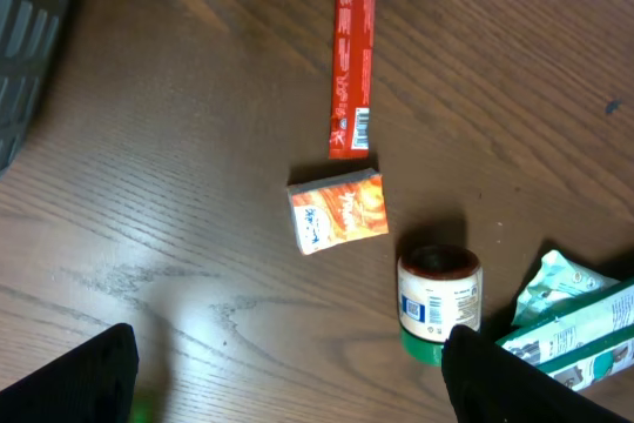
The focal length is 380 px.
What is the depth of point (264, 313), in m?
0.345
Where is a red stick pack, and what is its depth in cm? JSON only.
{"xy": [343, 135], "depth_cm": 30.1}
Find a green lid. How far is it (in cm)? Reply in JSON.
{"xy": [426, 350], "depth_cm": 31.8}
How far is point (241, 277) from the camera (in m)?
0.331
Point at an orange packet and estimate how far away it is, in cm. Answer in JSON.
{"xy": [337, 205], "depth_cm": 29.3}
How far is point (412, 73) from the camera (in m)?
0.307
